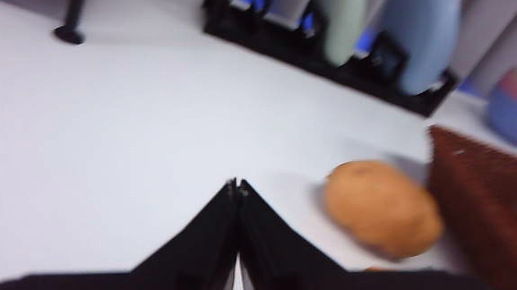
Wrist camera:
Question: How much lateral travel brings the tool tip in line with the black rack leg (inches)?
Answer: To line the gripper up with the black rack leg, it needs to move 6.4 inches to the left.

Question: The black rack leg — how far ahead of the fingertips along the approach axis (inches)?
Answer: The approach depth from the fingertips to the black rack leg is about 10.9 inches.

Question: The black rack leg relative to the end effector axis, up/down, as seen from the wrist camera (inches)?
Answer: Seen from the wrist camera, the black rack leg sits off the gripper axis vertically, at 0.2 inches up.

